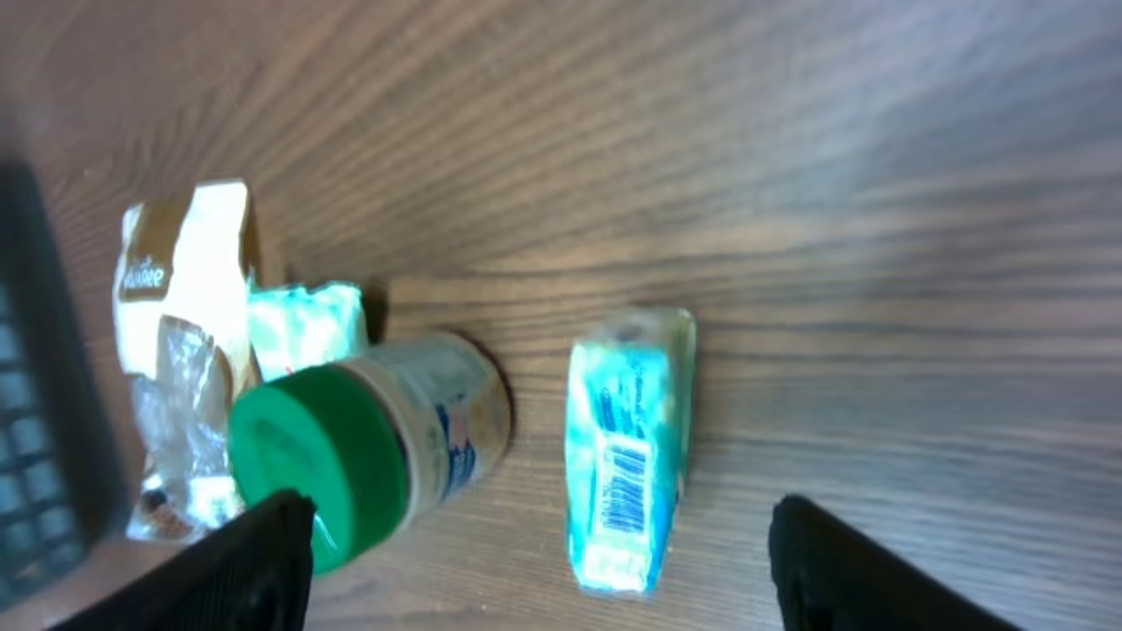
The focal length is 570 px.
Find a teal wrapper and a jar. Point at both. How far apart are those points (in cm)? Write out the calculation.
Teal wrapper: at (628, 409), depth ~ 15.1 cm
Jar: at (372, 432), depth ~ 17.8 cm
Gap in the image plane ~ 7.7 cm
Depth gap = 17.8 - 15.1 = 2.7 cm
Total distance = sqrt(gap in the image plane**2 + depth gap**2) = sqrt(7.7**2 + 2.7**2) = 8.2 cm
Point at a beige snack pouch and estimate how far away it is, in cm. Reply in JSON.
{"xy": [188, 251], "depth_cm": 30.6}
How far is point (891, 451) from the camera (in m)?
0.164
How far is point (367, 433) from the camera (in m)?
0.176
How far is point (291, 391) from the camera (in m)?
0.176
